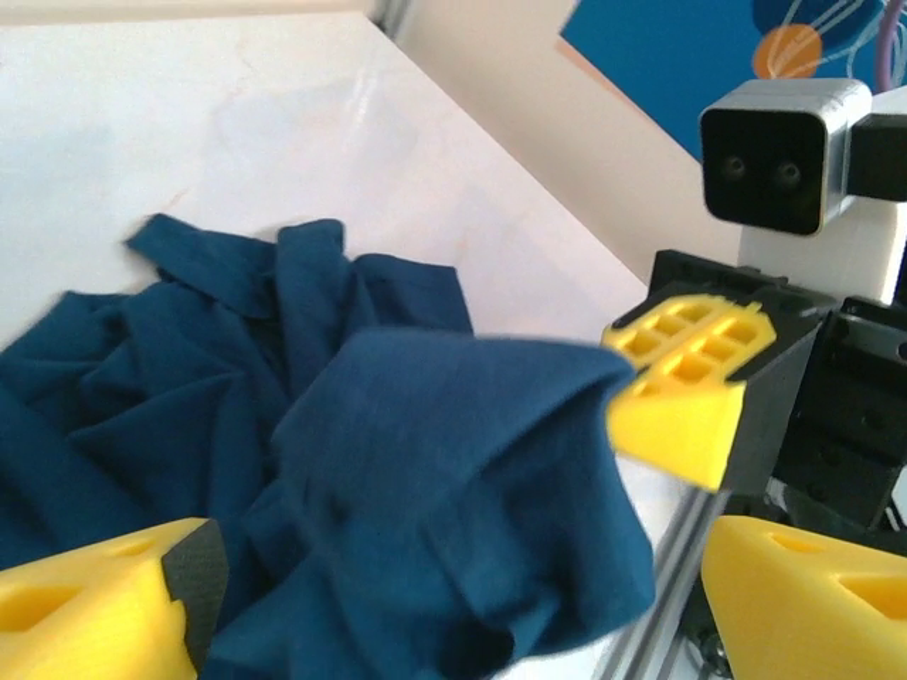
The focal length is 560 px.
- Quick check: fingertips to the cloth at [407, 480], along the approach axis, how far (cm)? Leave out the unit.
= 4.5
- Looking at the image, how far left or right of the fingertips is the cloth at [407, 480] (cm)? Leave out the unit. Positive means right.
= -1.4
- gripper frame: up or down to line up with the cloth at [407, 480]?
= down
